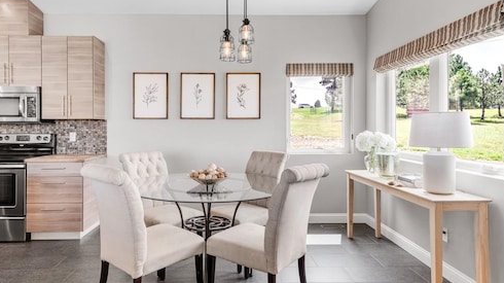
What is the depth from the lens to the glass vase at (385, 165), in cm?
313.9
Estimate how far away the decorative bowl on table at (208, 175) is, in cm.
244.9
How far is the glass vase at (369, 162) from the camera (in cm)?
334.2
